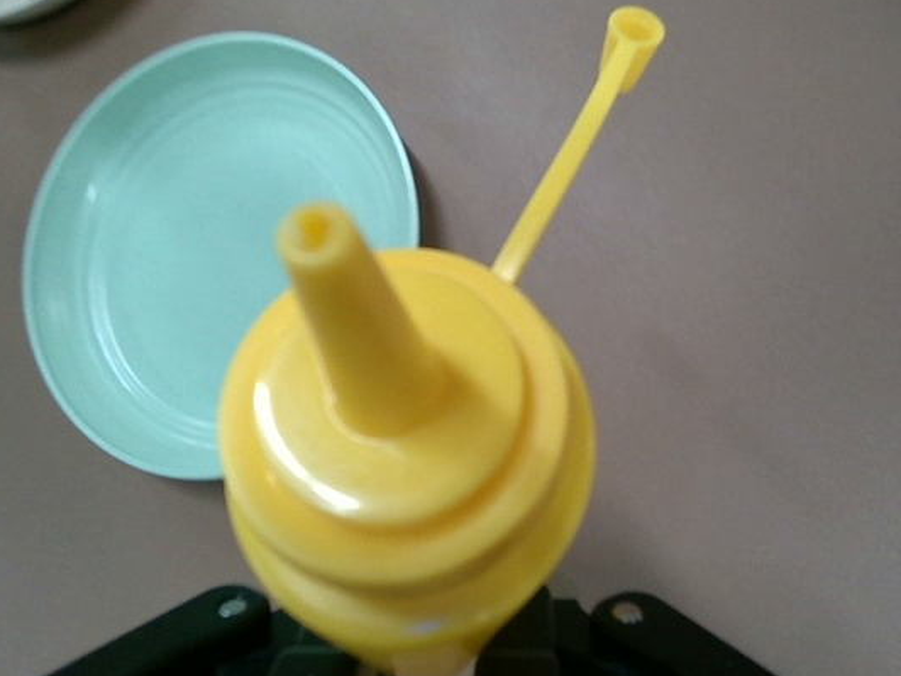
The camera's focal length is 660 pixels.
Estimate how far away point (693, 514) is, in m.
0.251
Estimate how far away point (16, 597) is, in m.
0.315
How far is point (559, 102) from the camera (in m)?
0.286
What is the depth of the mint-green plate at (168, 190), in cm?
29.8
